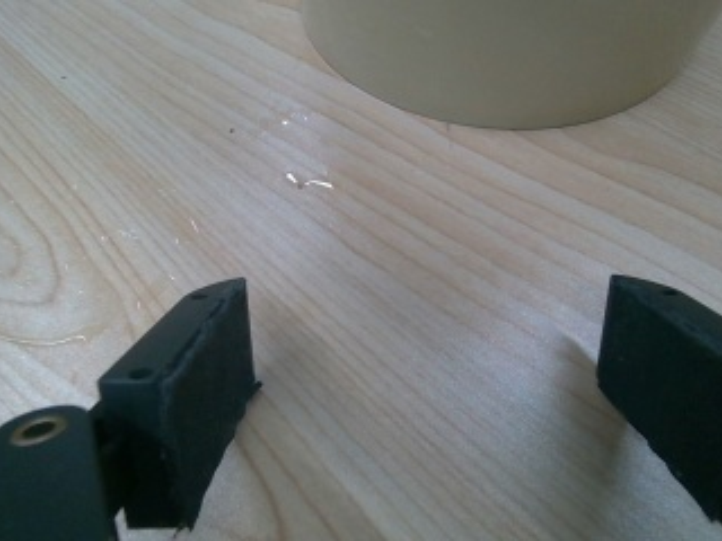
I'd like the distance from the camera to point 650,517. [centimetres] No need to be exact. 9 centimetres
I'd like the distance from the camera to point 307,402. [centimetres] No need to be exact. 10 centimetres
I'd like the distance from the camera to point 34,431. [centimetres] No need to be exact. 6 centimetres
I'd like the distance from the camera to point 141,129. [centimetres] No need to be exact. 14 centimetres
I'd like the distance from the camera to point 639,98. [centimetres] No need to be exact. 14 centimetres
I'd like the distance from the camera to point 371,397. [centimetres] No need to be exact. 10 centimetres
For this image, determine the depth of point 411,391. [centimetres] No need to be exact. 10 centimetres
